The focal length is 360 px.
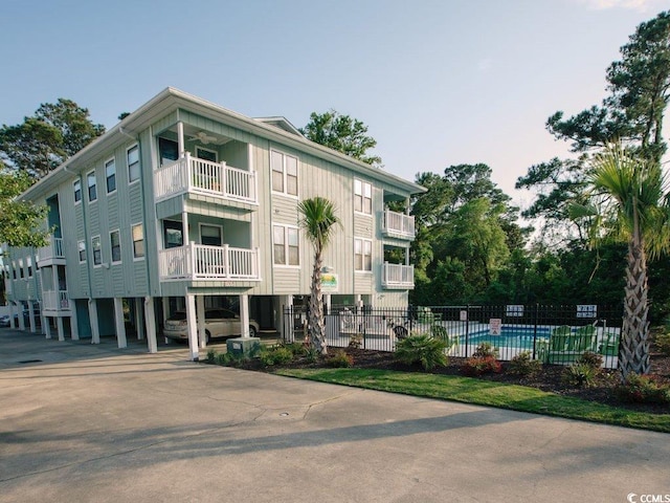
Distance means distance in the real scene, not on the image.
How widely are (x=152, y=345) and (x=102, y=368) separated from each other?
8.71 feet

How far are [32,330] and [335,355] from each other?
1043 inches

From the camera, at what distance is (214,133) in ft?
44.5

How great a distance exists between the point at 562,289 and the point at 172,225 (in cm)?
2238

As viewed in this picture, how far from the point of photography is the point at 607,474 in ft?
13.5

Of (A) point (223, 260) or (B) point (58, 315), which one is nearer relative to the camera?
(A) point (223, 260)

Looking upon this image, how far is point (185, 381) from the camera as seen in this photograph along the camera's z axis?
9.27 m

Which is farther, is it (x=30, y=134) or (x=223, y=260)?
(x=30, y=134)

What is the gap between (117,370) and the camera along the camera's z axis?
434 inches

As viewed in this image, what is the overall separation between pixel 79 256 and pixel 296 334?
12.0 meters

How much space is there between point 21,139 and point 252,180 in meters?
31.3

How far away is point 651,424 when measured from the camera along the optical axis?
5449mm

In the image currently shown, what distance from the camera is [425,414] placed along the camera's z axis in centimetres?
632

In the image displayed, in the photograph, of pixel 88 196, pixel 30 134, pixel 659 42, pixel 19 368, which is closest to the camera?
pixel 19 368

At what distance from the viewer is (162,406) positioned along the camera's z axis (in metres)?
7.16

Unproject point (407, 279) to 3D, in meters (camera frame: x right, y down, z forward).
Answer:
(4.47, 1.71, 21.94)

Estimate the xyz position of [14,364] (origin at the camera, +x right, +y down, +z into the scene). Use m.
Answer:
(-11.55, 4.05, 12.85)

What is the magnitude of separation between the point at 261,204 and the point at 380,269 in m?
8.59

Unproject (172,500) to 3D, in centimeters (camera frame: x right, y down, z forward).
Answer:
(-172, 263, 378)

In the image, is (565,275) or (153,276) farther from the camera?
(565,275)

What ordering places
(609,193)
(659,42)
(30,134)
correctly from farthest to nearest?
1. (30,134)
2. (659,42)
3. (609,193)

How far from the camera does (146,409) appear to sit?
6.99 m

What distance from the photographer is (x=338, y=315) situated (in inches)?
575
